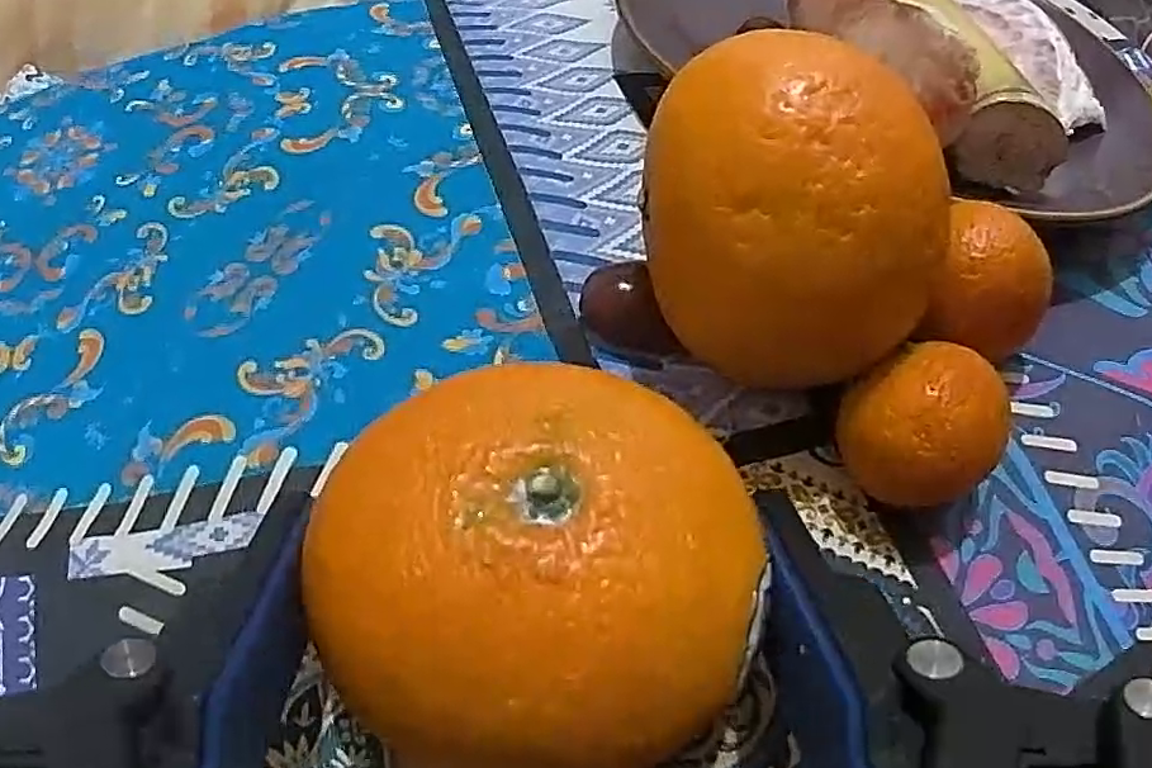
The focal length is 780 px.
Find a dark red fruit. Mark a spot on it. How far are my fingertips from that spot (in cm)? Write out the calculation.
Where the fingertips would meet: at (534, 508), depth ≈ 13.1 cm
Dark red fruit: at (616, 307), depth ≈ 15.9 cm
Ahead = object depth - fingertip depth = 15.9 - 13.1 = 2.8 cm
Right of the fingertips ≈ 1.7 cm
Down from the fingertips ≈ -3.4 cm
Distance = √(ahead² + right² + down²) = √(2.8² + 1.7² + (-3.4)²) = 4.7 cm
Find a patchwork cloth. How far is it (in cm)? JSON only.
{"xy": [179, 250], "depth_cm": 17.9}
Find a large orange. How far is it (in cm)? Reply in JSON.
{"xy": [534, 579], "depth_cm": 8.3}
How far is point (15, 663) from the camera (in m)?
0.11
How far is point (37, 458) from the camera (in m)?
0.14
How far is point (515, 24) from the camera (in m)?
0.25
